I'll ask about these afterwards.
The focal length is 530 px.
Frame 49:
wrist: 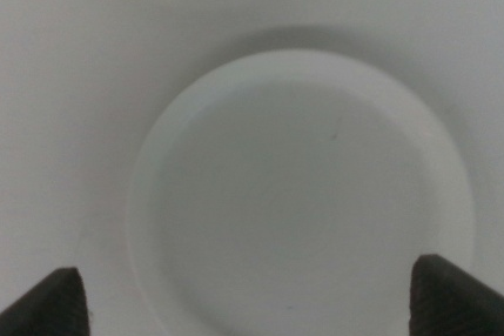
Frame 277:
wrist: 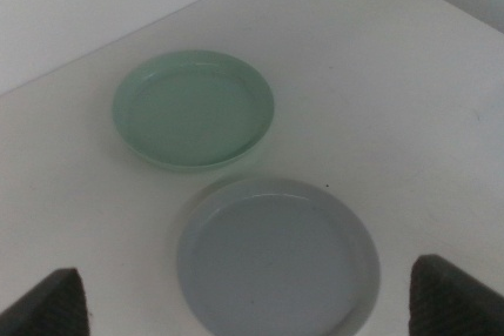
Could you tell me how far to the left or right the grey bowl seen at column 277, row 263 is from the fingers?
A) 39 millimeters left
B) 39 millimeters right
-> B
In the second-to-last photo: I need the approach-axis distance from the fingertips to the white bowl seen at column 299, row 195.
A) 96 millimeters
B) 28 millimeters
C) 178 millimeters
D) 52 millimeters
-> C
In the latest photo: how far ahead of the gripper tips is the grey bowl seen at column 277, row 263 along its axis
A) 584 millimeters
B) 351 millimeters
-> B
